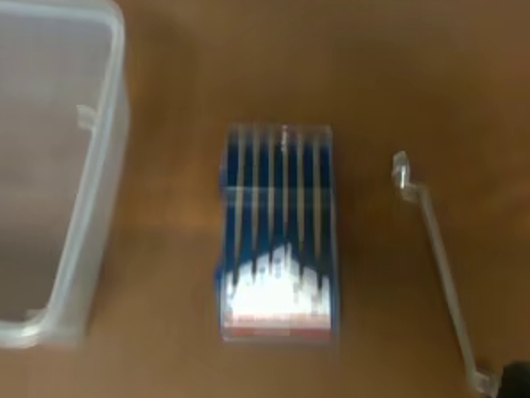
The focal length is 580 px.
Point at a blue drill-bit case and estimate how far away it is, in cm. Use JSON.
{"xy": [276, 278], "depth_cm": 35.6}
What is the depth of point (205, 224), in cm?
37.4
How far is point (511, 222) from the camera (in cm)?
36.9
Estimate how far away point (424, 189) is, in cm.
37.8
